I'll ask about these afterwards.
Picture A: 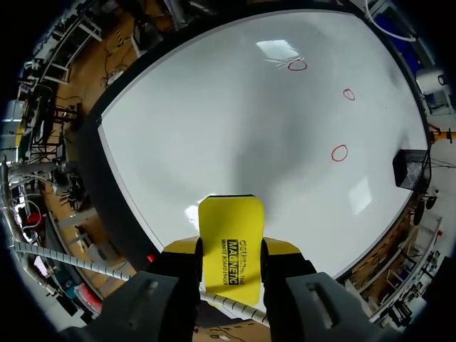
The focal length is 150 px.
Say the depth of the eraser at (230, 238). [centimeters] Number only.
9.6
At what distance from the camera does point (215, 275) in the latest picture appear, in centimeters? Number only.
9.3
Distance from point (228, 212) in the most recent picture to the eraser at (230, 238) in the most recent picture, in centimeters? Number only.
1.9
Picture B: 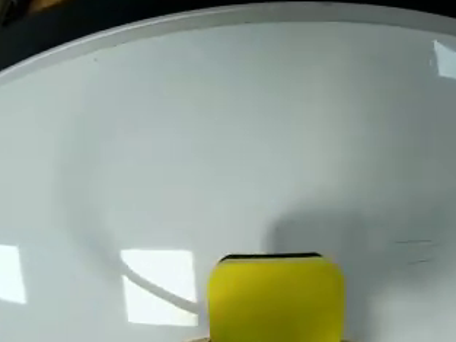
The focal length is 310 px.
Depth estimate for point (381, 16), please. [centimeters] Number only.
16.4
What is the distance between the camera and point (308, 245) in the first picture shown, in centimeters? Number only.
21.5
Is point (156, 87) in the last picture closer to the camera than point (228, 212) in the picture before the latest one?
no
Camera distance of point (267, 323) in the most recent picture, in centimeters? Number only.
8.9
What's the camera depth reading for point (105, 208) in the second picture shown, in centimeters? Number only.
18.4
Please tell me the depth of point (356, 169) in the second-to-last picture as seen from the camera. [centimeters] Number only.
19.7
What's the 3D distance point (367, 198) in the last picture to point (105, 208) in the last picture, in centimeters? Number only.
15.7
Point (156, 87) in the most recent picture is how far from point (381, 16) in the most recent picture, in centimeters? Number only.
15.0
